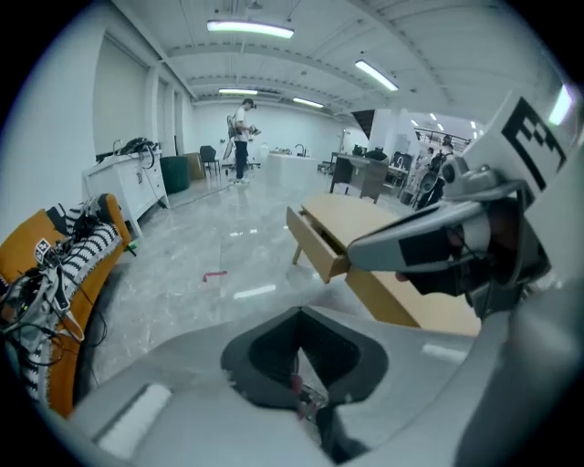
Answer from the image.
depth from camera for the small pink scrap
In meters, please. Use a full sentence. In camera coordinates, the small pink scrap has a depth of 0.78 metres.
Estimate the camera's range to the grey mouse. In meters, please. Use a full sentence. I can't answer that: there isn't a grey mouse in the photo.
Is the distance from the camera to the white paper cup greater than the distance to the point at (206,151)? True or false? No white paper cup in view, so I can't say.
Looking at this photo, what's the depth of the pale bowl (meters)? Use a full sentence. The camera can't see the pale bowl from here.
Estimate the camera's range to the point at (261,112). In meters, please. Use a full sentence. The z-distance from the camera to the point at (261,112) is 3.82 metres.
